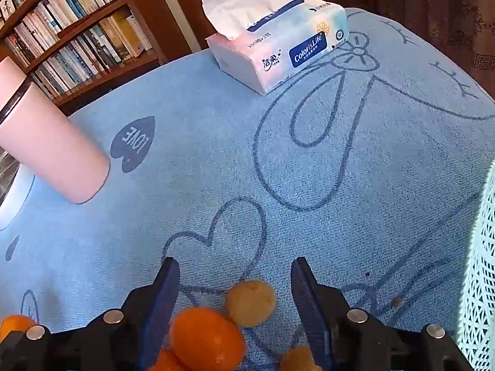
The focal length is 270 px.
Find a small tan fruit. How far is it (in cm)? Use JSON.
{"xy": [250, 302], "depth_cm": 13.1}
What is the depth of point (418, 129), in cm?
16.6
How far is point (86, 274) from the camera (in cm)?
20.3
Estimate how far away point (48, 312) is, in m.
0.195
